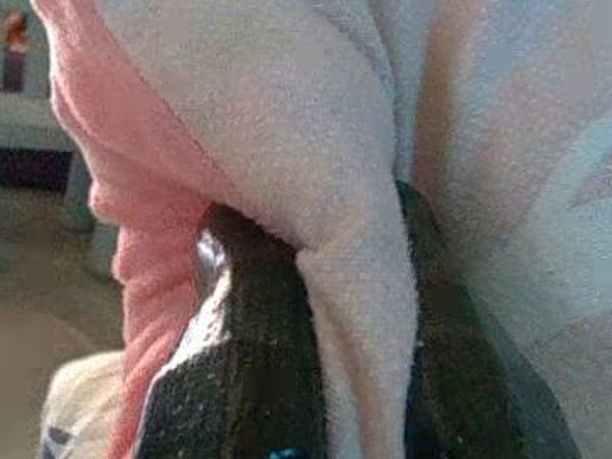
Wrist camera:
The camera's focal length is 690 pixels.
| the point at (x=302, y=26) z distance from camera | 8 cm |
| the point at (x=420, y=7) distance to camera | 10 cm |
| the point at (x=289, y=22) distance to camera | 8 cm |
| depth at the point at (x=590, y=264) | 8 cm |
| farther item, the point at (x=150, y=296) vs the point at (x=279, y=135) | the point at (x=150, y=296) |
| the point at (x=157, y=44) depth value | 8 cm |
